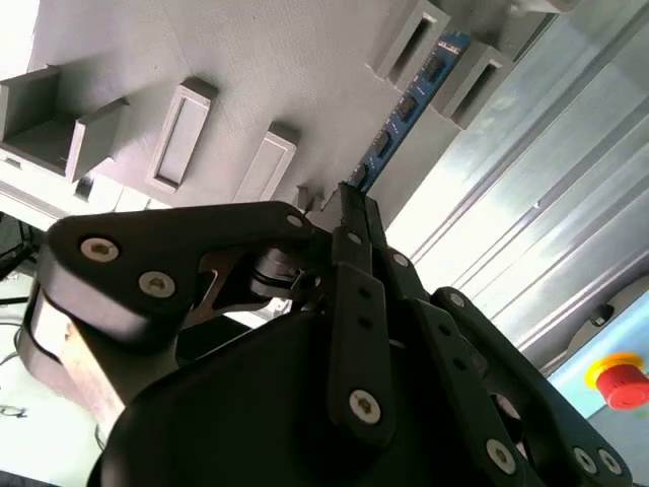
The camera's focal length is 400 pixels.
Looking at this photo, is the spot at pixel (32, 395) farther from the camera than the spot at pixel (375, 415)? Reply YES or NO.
YES
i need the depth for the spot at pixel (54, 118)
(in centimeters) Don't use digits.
Twenty-one centimetres
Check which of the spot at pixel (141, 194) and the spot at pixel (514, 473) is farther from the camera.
The spot at pixel (141, 194)
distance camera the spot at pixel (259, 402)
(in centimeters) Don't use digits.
Seven centimetres
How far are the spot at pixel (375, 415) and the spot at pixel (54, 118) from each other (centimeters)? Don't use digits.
Twenty-three centimetres
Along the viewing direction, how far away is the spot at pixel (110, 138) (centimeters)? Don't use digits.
Twenty-one centimetres
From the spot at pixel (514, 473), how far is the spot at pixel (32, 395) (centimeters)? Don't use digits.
One hundred eighty-nine centimetres
